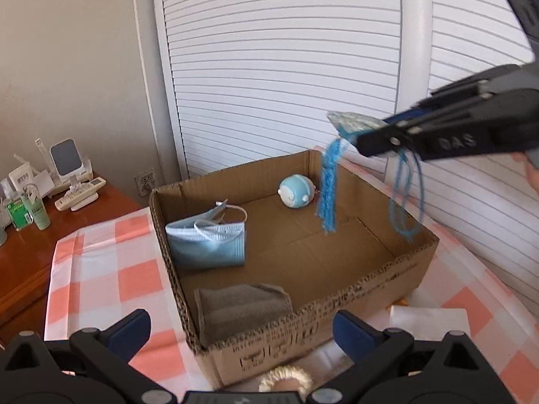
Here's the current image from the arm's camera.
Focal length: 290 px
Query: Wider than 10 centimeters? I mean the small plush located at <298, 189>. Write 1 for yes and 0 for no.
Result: 0
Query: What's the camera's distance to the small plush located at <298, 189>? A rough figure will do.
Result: It's roughly 38 centimeters from the lens.
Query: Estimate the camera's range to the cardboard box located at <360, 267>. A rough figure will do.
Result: Its depth is about 31 centimeters.
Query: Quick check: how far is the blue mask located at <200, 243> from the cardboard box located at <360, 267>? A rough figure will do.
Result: The distance is about 18 centimeters.
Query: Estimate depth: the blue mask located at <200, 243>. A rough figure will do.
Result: Estimated at 30 centimeters.
